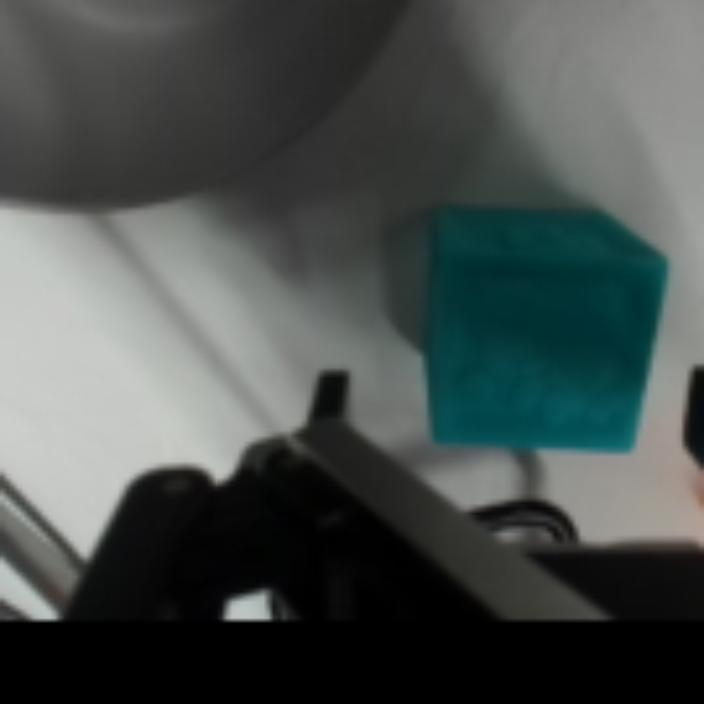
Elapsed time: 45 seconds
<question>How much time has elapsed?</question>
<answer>The elapsed time is 45 seconds.</answer>
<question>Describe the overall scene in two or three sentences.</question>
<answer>A teal cube sits on a whitish surface, with black gripper parts reaching in from the bottom and right edges. A large, rounded gray object fills the upper left corner, and soft shadows fall across the surface.</answer>
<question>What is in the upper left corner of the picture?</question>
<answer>It is a large gray object with a smooth, rounded edge.</answer>
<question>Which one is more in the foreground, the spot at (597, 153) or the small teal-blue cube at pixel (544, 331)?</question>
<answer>the small teal-blue cube at pixel (544, 331)</answer>
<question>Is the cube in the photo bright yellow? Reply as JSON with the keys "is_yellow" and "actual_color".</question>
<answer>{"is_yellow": false, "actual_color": "teal"}</answer>
